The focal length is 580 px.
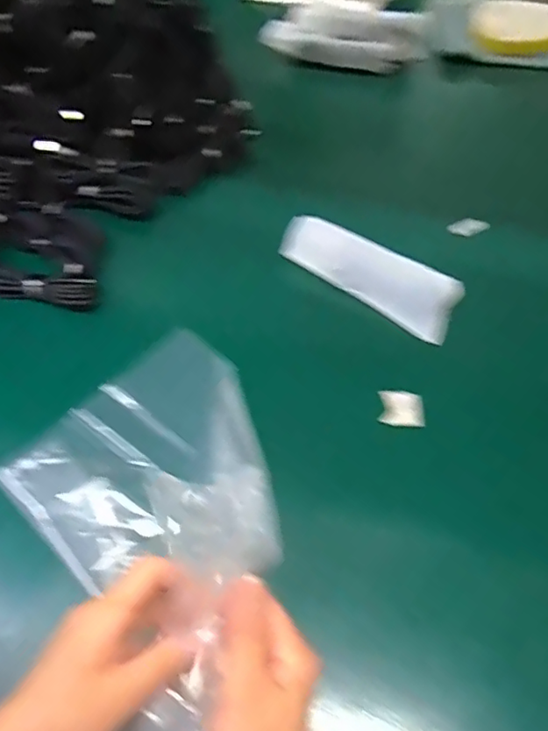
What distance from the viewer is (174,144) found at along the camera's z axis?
2.025 ft

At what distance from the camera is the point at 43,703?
0.282 metres

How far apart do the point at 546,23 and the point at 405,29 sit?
163mm

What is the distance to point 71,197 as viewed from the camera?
0.566 meters

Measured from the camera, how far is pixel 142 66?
1.941ft

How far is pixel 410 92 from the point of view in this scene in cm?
70.8

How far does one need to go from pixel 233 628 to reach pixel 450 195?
56.4 cm

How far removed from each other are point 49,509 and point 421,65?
64.3cm

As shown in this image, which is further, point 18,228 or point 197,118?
point 197,118

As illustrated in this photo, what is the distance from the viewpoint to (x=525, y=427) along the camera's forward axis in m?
0.588

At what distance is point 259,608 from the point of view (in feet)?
1.007

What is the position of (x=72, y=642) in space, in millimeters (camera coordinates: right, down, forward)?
(-102, 140, 295)

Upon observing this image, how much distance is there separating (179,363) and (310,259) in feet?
0.500

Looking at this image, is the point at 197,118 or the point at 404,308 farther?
the point at 197,118

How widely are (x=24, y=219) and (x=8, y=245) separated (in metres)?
0.029

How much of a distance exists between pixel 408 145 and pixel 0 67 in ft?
1.454

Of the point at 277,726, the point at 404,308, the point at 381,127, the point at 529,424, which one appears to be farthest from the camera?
the point at 381,127

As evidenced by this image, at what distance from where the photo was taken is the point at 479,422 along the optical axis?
0.610 metres

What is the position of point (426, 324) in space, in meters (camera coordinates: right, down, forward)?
(0.135, -0.036, 0.517)

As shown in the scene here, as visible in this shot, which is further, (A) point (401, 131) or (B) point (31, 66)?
(A) point (401, 131)

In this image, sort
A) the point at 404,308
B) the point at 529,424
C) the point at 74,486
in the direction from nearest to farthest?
1. the point at 74,486
2. the point at 404,308
3. the point at 529,424

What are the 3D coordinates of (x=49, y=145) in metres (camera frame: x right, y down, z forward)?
(-0.208, -0.204, 0.544)

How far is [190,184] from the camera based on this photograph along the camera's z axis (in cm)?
59.7
